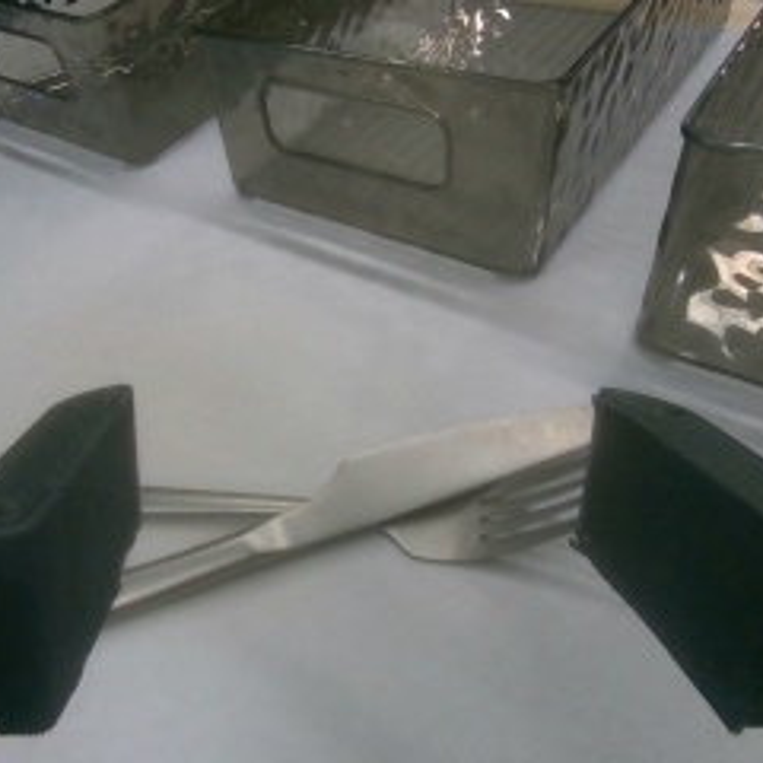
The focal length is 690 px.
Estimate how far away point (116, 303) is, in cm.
28.7
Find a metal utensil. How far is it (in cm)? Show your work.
Location: (427, 468)
Edge pixels: (339, 470), (360, 530)
Size in the image = sqrt((360 - 339)**2 + (530 - 470)**2) = 64 px
True size ~ 2.0 cm
Distance from the camera = focal length * true size / size in the image = 690 * 2.0 / 64 = 21.6 cm
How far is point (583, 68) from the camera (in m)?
0.21
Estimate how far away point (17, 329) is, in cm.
28.4
